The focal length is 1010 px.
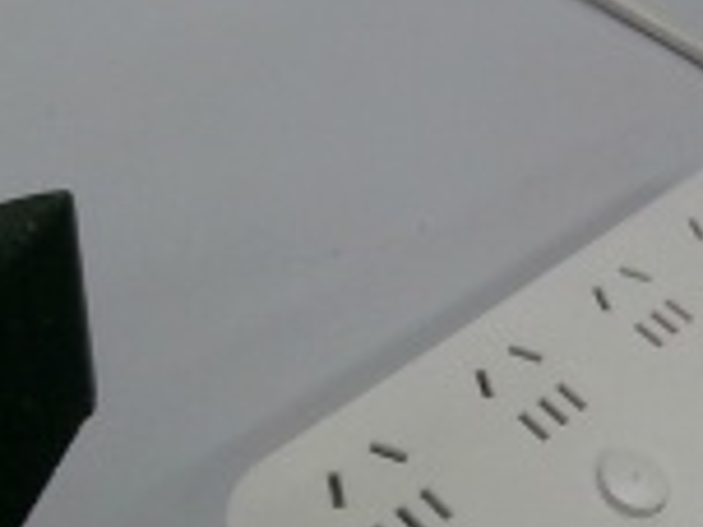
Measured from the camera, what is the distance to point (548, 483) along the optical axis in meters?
0.20

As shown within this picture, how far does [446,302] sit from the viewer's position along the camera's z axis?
27.5 cm

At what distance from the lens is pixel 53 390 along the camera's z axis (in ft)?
0.30

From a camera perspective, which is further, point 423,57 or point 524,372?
point 423,57

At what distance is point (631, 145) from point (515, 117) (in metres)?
0.04

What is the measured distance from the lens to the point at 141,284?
27.0 centimetres

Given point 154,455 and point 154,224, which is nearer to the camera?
point 154,455

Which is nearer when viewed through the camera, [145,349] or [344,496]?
[344,496]

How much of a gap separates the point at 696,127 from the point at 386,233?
0.422 feet

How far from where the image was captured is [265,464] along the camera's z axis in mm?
201

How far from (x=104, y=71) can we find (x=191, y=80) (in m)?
0.03

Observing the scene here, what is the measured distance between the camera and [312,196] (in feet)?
0.98

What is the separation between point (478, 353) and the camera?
0.23 metres

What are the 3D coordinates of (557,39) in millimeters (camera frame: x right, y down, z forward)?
(79, -85, 372)

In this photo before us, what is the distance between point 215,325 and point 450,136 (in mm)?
108

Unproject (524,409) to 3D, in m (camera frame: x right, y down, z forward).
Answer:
(0.037, 0.031, 0.216)

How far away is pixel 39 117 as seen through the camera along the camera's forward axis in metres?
0.31

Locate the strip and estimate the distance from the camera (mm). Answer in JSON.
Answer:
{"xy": [603, 427], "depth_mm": 215}
